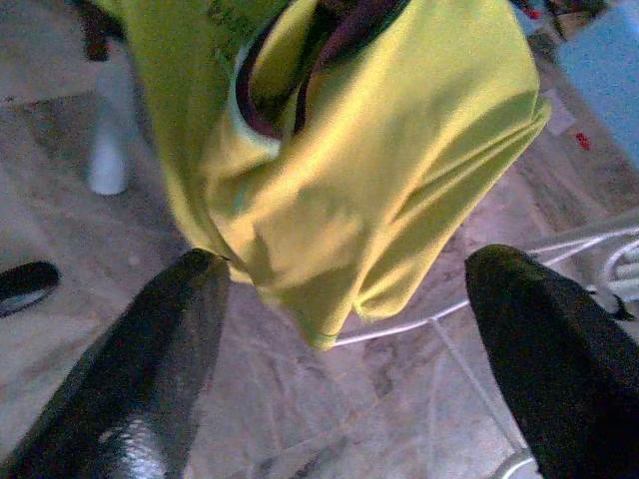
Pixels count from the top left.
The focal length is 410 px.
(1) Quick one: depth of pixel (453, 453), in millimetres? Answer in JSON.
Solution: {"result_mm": 884}
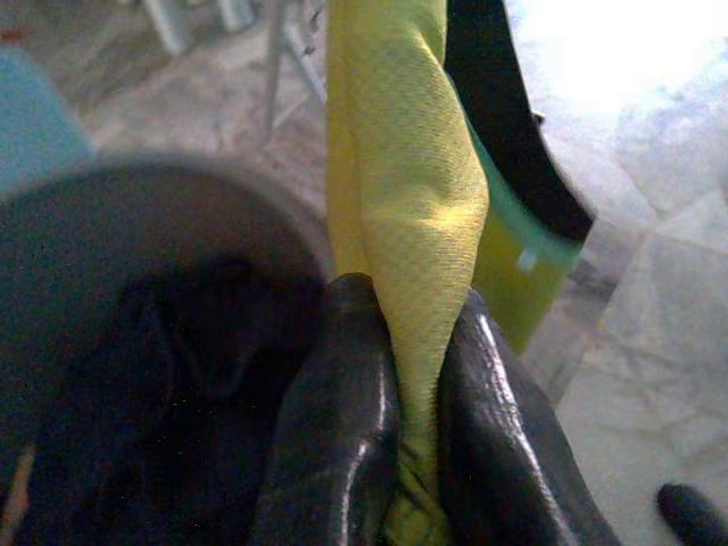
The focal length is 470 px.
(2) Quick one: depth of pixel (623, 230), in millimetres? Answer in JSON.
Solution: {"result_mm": 887}
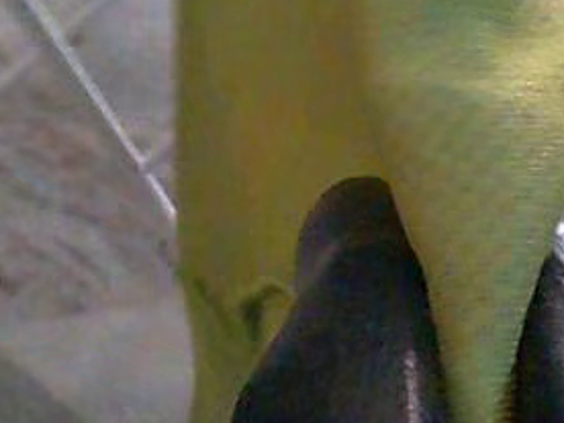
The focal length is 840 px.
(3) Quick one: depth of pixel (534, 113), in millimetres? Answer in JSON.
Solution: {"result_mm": 64}
